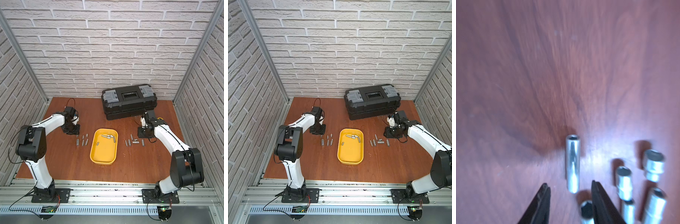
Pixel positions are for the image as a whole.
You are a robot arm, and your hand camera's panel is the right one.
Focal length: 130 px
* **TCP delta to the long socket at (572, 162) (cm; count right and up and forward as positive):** (0.0, 0.6, 1.5)
